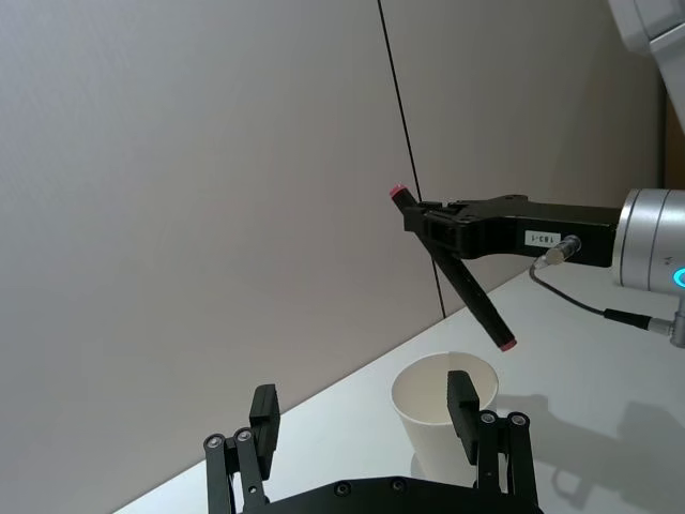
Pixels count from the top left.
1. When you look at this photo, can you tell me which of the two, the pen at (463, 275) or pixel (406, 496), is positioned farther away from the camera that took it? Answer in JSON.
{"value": "pen at (463, 275)"}
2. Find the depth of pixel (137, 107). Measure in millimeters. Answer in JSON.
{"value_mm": 394}
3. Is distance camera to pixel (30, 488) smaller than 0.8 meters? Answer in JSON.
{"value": true}
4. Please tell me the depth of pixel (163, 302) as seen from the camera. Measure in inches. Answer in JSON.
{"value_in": 17.3}
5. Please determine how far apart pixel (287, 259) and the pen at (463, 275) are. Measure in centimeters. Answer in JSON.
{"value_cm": 24.6}
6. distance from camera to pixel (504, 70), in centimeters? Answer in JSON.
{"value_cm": 59.6}
